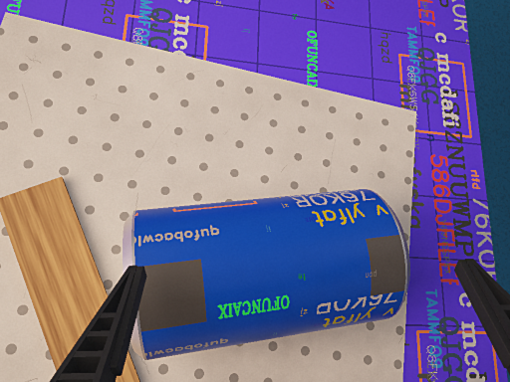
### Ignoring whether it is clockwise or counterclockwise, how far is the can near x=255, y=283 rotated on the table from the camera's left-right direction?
8°

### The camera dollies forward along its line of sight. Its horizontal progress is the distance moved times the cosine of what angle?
73°

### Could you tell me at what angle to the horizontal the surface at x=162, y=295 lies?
11°

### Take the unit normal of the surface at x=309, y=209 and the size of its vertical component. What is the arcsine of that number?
48°

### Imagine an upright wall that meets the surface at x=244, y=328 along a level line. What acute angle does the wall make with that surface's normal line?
49°

